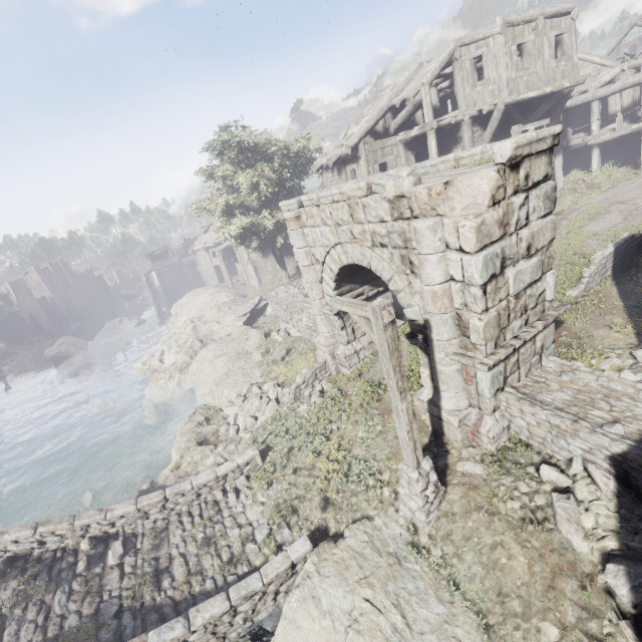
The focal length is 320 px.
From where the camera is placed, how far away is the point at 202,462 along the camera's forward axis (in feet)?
38.2

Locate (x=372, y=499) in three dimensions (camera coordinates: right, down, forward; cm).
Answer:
(126, 434, 783)

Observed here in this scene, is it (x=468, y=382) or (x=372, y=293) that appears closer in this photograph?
(x=468, y=382)

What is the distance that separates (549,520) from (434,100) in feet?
75.6

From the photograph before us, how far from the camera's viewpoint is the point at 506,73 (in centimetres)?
1390

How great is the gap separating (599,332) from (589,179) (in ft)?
53.2

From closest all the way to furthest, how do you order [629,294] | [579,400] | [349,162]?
[579,400]
[629,294]
[349,162]

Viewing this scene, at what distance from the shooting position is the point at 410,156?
18.4m

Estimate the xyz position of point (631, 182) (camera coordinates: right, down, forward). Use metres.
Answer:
(15.69, -7.02, 16.22)

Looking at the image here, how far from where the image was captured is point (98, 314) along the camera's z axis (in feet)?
242

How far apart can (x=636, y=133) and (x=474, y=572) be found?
26.7m

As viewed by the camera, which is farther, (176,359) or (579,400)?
(176,359)

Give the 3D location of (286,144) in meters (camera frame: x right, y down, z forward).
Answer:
(-2.45, -12.47, 22.73)

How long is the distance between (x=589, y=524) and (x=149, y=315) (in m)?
61.8

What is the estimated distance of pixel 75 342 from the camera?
4141 cm

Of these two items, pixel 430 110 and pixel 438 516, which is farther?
pixel 430 110

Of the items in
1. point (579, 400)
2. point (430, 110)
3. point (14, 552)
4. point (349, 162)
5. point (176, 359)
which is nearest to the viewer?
point (579, 400)

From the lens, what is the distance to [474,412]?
7.33m

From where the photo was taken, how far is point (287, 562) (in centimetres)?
696

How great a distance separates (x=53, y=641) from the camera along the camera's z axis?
6.28 meters

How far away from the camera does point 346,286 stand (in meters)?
10.9

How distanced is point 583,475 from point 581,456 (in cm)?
32

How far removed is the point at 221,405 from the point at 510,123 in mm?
20858
